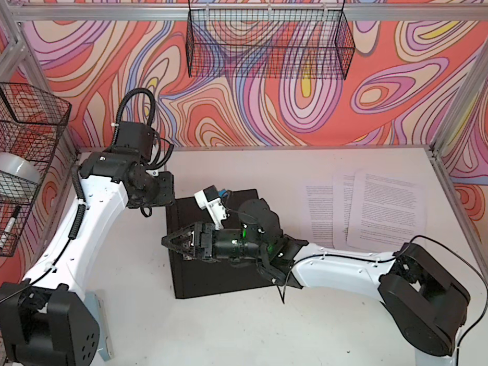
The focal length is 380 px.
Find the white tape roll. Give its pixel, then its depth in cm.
(20, 166), 75.7 cm
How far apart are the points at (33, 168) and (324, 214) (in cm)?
73.1
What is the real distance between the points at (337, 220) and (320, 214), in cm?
4.7
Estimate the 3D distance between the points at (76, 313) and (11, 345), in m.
0.096
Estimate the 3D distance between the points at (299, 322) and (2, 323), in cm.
62.3
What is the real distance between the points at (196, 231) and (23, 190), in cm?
34.9
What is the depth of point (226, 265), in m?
0.731
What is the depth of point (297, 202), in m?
1.104
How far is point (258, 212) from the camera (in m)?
0.666
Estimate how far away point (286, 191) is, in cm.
112.6
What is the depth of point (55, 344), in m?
0.445
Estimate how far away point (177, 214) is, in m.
1.083
